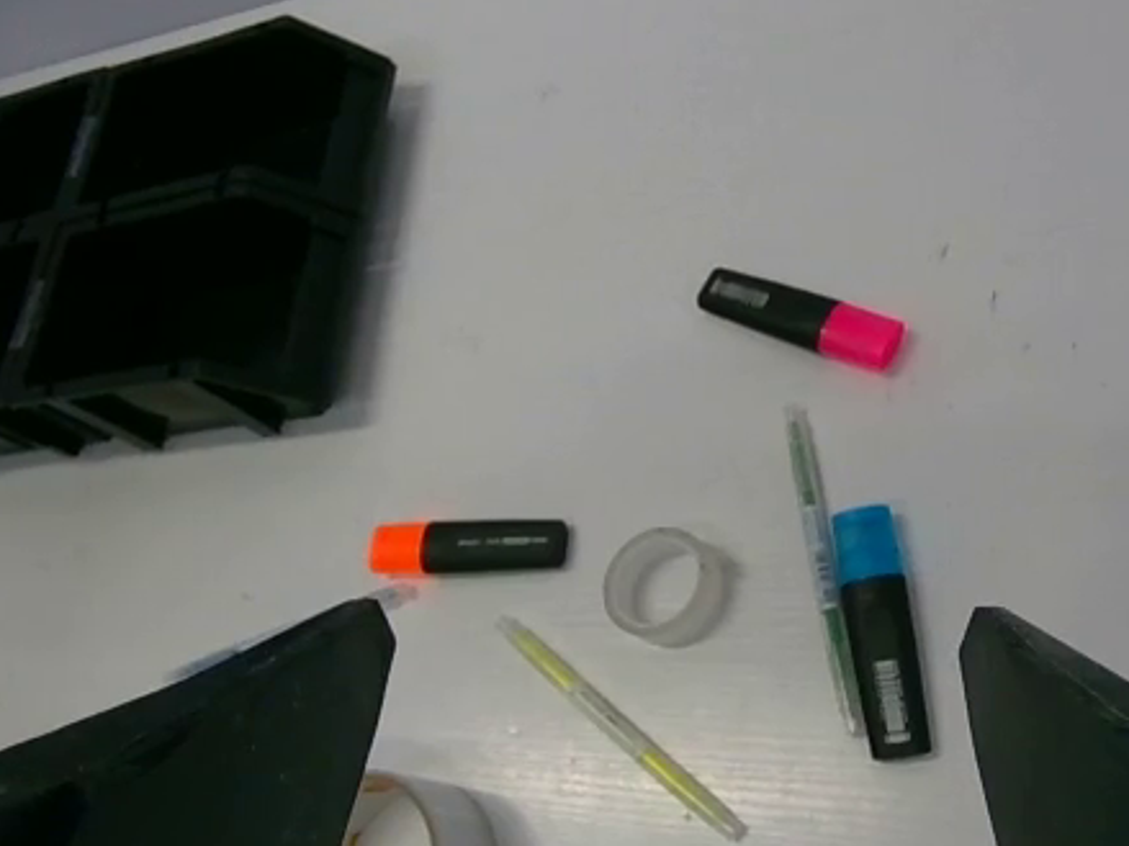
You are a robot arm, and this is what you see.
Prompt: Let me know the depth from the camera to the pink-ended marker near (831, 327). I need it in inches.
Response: ~18.3 in

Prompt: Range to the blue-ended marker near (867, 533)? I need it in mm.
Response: ~426 mm

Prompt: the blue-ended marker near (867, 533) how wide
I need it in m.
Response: ~0.026 m

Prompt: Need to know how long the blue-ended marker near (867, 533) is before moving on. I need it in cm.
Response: ~10.3 cm

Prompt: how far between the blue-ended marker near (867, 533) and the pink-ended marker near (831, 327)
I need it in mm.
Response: ~102 mm

